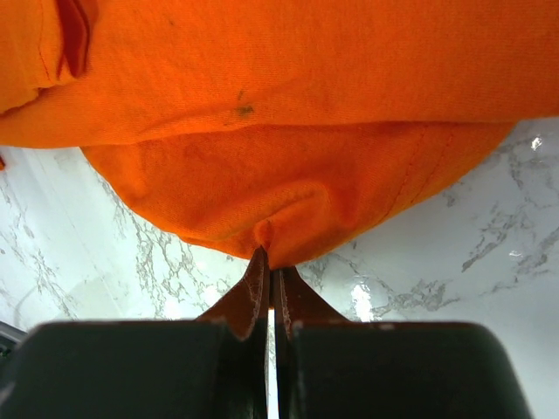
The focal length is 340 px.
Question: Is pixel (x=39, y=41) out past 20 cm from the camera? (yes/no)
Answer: no

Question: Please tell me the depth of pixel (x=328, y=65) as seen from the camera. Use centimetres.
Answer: Pixel (x=328, y=65) sits about 9.7 cm away.

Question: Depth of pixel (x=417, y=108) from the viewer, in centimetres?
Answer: About 9.3 cm from the camera.

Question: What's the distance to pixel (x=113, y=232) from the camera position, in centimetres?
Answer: Approximately 21.5 cm.

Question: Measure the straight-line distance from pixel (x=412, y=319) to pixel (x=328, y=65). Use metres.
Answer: Around 0.099 m, point to point.

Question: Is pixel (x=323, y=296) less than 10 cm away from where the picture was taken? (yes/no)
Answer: no

